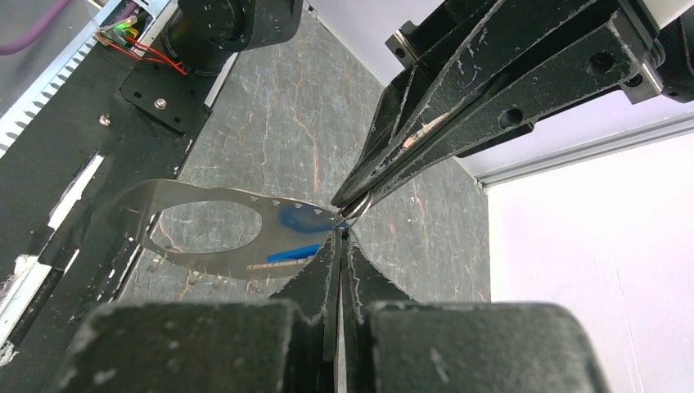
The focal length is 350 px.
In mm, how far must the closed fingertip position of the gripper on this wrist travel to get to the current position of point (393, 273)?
433

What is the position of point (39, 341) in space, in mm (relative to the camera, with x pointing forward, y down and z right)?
(251, 103, -219)

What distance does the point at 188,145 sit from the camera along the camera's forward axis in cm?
36.8

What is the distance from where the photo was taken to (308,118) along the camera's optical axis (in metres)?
0.510

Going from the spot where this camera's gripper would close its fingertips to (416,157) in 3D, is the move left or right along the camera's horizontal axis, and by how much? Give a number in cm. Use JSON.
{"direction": "right", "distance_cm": 3.1}

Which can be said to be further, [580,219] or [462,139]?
[580,219]

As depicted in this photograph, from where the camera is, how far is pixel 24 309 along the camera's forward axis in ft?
0.820

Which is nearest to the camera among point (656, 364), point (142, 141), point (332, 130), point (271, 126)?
point (142, 141)

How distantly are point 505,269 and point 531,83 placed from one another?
0.800 metres

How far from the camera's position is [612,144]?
0.775 m

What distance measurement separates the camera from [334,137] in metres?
0.542

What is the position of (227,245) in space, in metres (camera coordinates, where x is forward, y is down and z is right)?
(0.372, 0.050, -0.125)

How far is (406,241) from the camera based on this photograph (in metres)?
0.610

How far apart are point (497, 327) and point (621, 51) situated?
12.7 cm

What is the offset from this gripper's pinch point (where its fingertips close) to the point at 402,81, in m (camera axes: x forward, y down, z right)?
(0.035, -0.077, 0.031)

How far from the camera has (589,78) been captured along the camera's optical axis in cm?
12.2

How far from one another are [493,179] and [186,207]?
82.9cm

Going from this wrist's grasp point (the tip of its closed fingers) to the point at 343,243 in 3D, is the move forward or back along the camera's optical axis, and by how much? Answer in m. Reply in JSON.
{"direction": "back", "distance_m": 0.024}

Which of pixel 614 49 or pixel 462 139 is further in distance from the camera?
pixel 462 139

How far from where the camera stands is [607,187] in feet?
2.499

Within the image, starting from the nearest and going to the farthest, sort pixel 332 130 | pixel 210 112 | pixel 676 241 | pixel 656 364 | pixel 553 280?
pixel 210 112 → pixel 332 130 → pixel 656 364 → pixel 676 241 → pixel 553 280

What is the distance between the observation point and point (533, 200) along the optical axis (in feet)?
2.858

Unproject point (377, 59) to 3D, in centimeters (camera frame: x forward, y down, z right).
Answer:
(69.3, -27.2, 6.4)

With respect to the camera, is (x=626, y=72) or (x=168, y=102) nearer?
(x=626, y=72)

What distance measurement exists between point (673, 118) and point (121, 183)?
0.959 meters

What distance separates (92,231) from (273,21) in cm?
23.5

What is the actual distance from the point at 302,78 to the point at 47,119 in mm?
318
